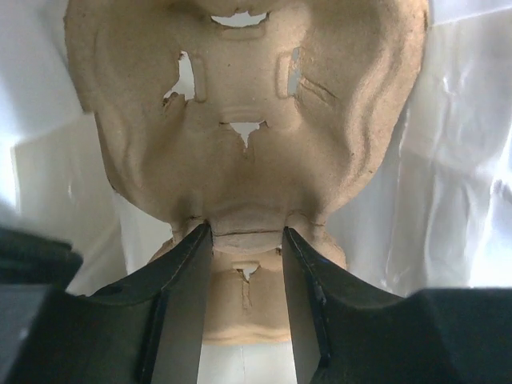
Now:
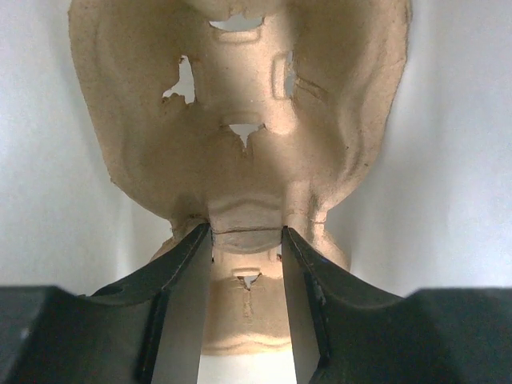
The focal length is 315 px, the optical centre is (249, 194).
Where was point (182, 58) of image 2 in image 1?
moved
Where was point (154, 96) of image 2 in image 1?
moved
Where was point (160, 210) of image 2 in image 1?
moved
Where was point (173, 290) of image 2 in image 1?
on the gripper
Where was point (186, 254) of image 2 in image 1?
on the gripper
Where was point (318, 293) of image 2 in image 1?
on the gripper
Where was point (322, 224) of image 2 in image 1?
moved
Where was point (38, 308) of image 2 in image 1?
on the gripper
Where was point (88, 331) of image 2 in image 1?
on the gripper
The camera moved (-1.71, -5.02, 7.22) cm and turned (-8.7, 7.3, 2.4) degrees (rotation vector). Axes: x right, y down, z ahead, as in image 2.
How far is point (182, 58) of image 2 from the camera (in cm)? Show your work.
Same point in image 1: it moved, so can't triangulate
Depth ≈ 13.0 cm
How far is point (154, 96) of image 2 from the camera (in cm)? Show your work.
Same point in image 1: it moved, so can't triangulate
Depth ≈ 12.0 cm
